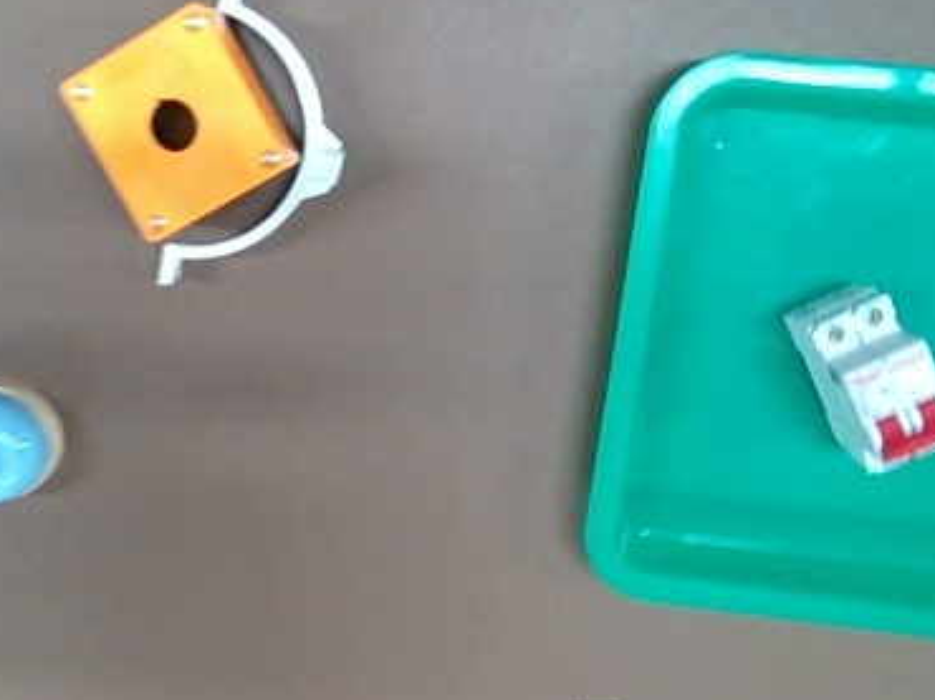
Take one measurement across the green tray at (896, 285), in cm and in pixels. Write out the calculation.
Real size ≈ 26.1 cm
Opposite edges: (867, 625), (915, 68)
Apparent size = √((915 − 867)² + (625 − 68)²) = 559 px
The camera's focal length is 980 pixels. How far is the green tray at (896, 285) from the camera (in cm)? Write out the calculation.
Distance = focal length × real size / apparent size = 980 × 26.1 / 559 = 45.8 cm
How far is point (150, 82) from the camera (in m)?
0.409
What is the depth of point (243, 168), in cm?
41.8
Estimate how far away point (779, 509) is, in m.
0.493
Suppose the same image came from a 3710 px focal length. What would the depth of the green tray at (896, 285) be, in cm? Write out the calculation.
Distance = focal length × real size / apparent size = 3710 × 26.1 / 559 = 173.2 cm
